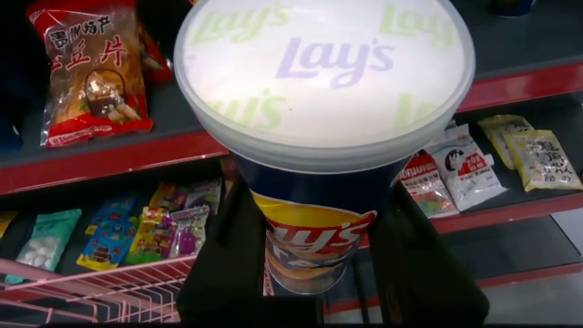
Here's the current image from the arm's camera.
**is the camera less than 500 mm away from the spot at (181, 186)**
Nope

**is the camera less than 300 mm away from the pink cart at (100, 292)**
Nope

**is the camera less than 1700 mm away from the spot at (535, 213)**
Yep

**is the camera less than 940 mm away from the spot at (50, 32)**
Yep

**is the camera less than 500 mm away from the spot at (43, 241)**
Nope

**is the camera less than 1100 mm away from the spot at (445, 181)**
Yep

